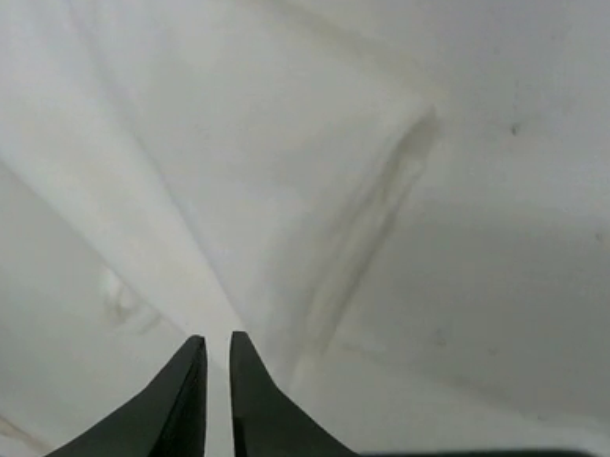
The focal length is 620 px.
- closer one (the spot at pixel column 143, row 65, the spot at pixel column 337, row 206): the spot at pixel column 337, row 206
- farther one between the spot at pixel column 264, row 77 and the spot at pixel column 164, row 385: the spot at pixel column 264, row 77
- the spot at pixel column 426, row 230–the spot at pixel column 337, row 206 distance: 29 mm
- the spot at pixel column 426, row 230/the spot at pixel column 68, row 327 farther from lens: the spot at pixel column 68, row 327
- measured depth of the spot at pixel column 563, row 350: 165 mm
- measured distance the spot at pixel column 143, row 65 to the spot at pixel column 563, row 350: 171 mm
